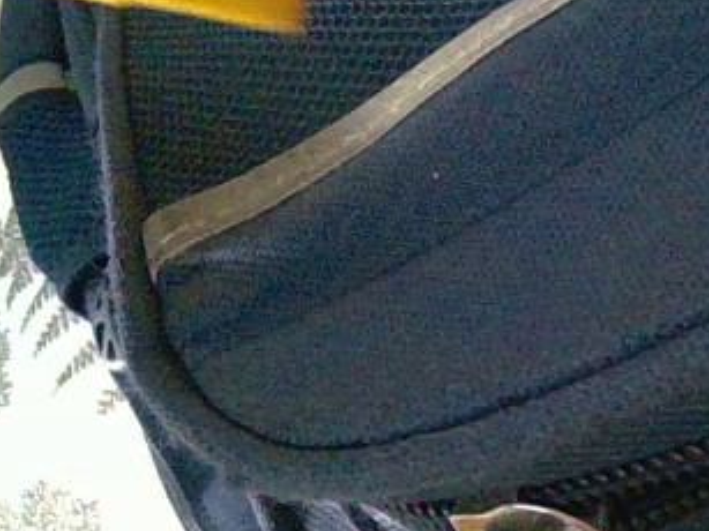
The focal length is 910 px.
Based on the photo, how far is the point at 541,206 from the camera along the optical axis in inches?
3.38

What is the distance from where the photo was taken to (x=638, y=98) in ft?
0.283

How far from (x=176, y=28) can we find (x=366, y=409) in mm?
66

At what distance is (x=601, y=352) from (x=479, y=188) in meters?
0.025

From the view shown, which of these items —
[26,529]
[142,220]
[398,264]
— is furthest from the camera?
[26,529]

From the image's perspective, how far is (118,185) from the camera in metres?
0.115

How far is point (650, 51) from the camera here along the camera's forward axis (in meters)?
0.087

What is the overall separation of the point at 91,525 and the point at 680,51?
0.236 meters

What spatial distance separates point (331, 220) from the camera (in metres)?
0.097

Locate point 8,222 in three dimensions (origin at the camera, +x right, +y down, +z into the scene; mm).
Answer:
(-122, -15, 348)

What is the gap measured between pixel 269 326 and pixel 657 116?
1.75 inches

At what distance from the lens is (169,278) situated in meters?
0.106

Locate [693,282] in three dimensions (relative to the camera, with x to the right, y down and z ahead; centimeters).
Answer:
(2.8, 0.1, 7.1)

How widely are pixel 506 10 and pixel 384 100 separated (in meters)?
0.020

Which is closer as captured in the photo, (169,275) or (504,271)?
(504,271)

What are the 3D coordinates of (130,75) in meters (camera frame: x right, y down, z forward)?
(-0.028, -0.025, 0.125)

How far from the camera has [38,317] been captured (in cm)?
32.0

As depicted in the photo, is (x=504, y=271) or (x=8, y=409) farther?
(x=8, y=409)

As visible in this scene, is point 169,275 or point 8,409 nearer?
point 169,275

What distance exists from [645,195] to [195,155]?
5.7 centimetres

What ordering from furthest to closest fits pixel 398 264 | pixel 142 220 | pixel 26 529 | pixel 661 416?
pixel 26 529
pixel 142 220
pixel 398 264
pixel 661 416

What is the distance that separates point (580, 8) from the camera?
99mm

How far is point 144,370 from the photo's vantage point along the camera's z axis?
0.098 m
